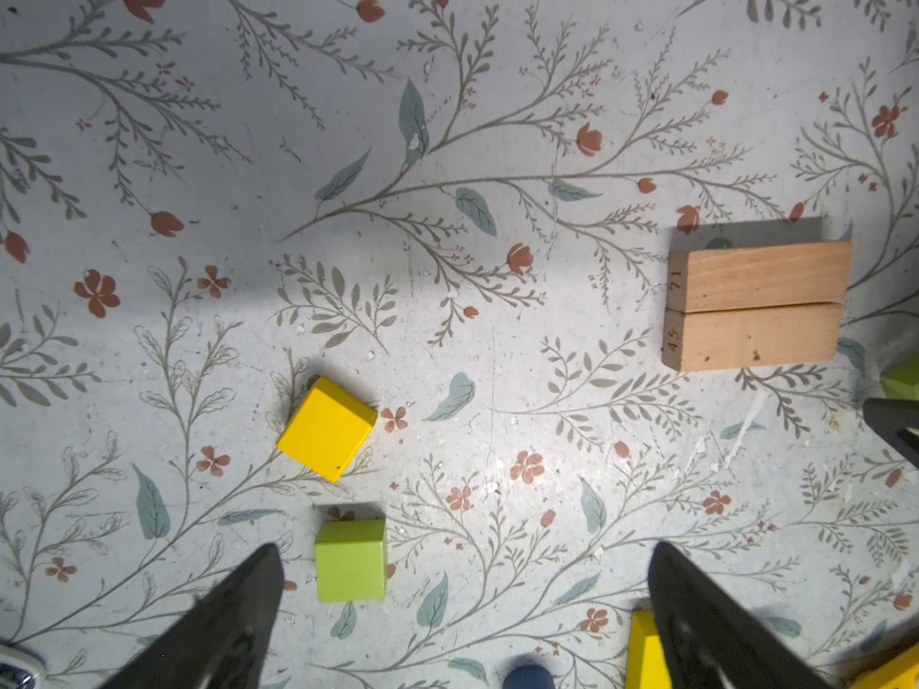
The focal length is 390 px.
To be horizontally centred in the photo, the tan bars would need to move left.
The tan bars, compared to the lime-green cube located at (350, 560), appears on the right side in the image.
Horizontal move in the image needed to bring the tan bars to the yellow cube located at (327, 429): left.
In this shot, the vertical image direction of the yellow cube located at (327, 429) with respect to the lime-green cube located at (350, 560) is up.
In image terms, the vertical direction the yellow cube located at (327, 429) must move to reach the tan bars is up.
